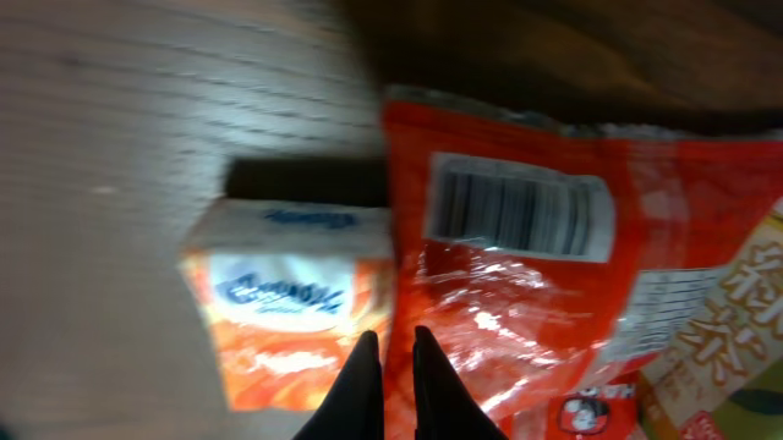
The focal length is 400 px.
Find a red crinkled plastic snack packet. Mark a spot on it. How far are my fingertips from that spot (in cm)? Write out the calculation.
Where the fingertips would meet: at (386, 363), depth: about 9.5 cm
Red crinkled plastic snack packet: at (575, 226), depth: about 9.0 cm
Ahead = object depth - fingertip depth = 9.0 - 9.5 = -0.5 cm
Right of the fingertips: about 4.3 cm
Down from the fingertips: about -3.3 cm
Distance = sqrt(ahead^2 + right^2 + down^2) = sqrt((-0.5)^2 + 4.3^2 + (-3.3)^2) = 5.4 cm
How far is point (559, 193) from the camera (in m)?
0.091
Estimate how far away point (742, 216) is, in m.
0.100
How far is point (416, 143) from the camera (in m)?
0.091
